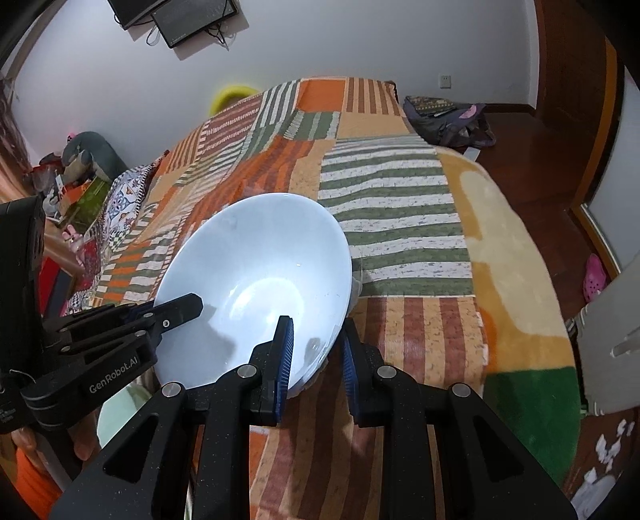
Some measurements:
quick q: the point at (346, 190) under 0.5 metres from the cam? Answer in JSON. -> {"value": true}
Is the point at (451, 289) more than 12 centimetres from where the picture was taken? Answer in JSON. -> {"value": true}
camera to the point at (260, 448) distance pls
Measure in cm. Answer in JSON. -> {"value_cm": 12.7}
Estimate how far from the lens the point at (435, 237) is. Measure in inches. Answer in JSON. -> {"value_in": 6.7}
